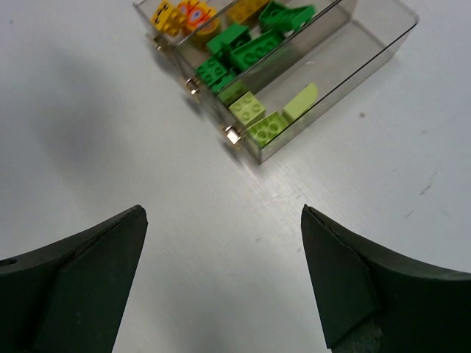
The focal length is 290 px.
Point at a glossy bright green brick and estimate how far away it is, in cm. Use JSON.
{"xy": [247, 54], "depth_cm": 33.3}
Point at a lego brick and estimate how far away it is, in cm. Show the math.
Location: (302, 103)
Opposite edges: (286, 118), (317, 88)
Span in the image = √((317 − 286)² + (118 − 88)²) = 43 px
Physical span ≈ 5.0 cm
Depth = focal length × physical span / span in the image = 290 × 5.0 / 43 = 33.7 cm
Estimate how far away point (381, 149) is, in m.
0.34
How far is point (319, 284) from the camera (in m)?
0.12
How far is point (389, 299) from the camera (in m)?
0.07
